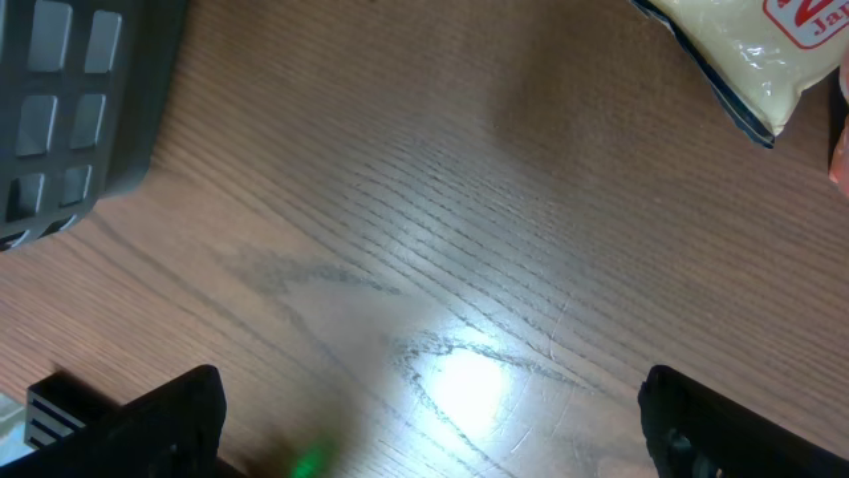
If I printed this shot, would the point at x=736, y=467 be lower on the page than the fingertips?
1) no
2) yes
2
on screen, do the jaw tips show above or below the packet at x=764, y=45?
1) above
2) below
2
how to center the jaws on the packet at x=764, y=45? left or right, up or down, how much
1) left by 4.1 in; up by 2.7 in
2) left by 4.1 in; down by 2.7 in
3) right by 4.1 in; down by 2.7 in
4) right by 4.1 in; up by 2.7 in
4
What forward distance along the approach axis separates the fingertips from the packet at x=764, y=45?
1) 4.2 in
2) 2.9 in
2
